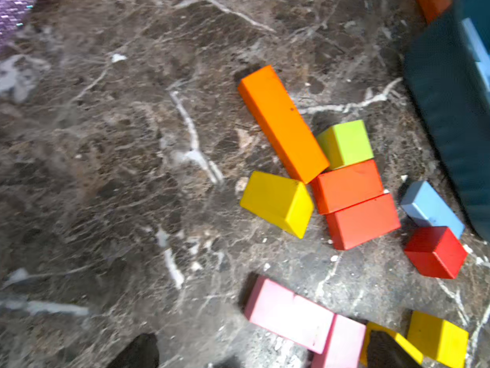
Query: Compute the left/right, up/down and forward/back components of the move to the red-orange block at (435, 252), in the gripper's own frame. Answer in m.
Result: You'd move 0.144 meters right, 0.047 meters down and 0.108 meters forward.
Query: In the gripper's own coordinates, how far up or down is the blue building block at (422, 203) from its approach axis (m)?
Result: The gripper should go 0.025 meters down.
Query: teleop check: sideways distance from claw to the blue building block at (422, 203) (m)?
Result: Should be 0.147 meters right.
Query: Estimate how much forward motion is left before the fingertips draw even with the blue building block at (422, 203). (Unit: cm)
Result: 14.4 centimeters along the approach axis.
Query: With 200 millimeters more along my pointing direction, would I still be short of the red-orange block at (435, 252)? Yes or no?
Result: no
